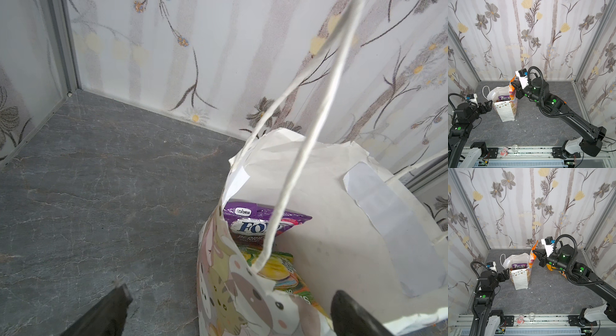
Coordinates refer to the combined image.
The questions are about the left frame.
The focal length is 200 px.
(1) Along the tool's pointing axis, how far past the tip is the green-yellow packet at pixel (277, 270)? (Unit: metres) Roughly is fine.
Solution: 0.14m
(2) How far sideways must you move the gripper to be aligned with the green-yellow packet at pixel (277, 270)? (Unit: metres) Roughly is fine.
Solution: right 0.07m
